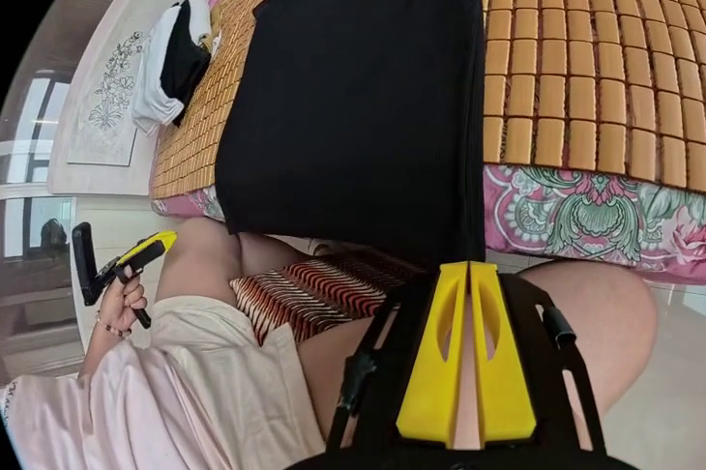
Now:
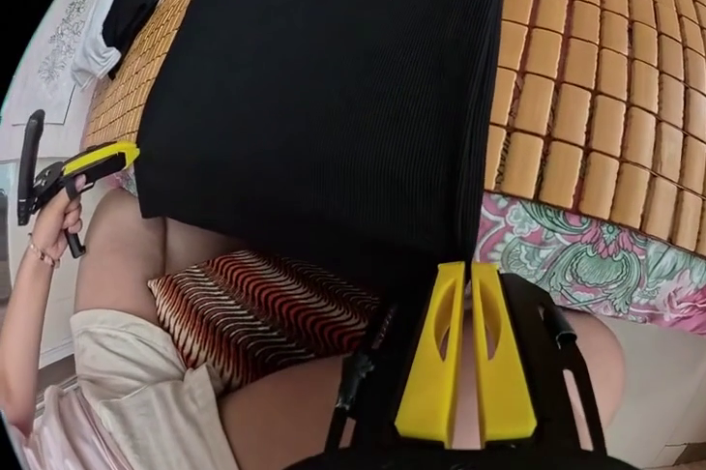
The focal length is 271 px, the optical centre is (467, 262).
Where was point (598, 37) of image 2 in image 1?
[565, 33]
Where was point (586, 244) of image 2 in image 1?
[581, 194]
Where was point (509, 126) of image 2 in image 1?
[505, 115]
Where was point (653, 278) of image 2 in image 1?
[650, 218]
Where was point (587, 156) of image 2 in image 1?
[568, 124]
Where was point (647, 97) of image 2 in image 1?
[614, 69]
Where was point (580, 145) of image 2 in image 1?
[562, 118]
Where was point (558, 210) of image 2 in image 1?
[552, 169]
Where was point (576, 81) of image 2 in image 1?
[552, 71]
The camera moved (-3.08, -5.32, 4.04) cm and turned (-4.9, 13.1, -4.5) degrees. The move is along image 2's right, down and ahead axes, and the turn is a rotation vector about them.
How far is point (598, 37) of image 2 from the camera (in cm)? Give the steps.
Match in image 1: (565, 33)
Lens distortion: too large to triangulate
Depth by eye ≈ 14.0 cm
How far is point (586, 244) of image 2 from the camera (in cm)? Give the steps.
Match in image 1: (581, 194)
Lens distortion: too large to triangulate
Depth by eye ≈ 16.8 cm
